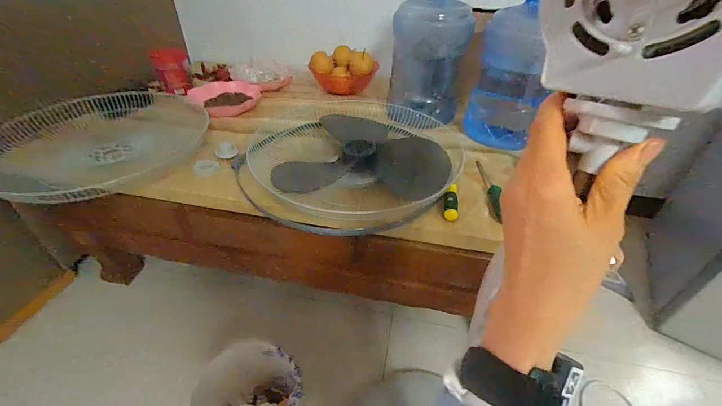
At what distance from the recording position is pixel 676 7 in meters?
0.152

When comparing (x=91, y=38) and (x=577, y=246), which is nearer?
(x=577, y=246)

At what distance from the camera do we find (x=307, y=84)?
1112 mm

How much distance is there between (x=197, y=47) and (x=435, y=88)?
3.311ft

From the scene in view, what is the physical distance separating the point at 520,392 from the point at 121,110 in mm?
1257

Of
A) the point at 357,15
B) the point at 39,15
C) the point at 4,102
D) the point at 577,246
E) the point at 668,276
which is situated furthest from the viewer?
the point at 357,15

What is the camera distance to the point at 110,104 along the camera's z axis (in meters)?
1.034

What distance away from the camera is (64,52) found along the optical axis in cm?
98.0

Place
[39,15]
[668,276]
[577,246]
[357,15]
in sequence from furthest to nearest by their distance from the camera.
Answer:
[357,15] > [668,276] > [39,15] > [577,246]

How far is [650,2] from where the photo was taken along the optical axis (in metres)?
0.158

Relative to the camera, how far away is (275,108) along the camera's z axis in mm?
992

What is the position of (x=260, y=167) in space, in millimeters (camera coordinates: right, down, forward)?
(-214, -75, 704)

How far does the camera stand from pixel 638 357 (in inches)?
41.47

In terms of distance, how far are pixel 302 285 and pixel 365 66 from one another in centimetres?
69.4

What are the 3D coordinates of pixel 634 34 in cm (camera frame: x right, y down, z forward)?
(13.5, -8.3, 16.3)

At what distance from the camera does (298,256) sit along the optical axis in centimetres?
92.4

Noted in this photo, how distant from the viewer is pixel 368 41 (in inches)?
59.79

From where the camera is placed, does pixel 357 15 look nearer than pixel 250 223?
No

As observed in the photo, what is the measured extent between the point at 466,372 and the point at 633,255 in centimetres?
120.2

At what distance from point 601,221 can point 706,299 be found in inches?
47.50

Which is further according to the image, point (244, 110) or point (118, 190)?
point (244, 110)

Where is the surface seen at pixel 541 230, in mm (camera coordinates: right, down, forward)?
(105, 16, 193)

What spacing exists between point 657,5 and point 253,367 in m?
0.886
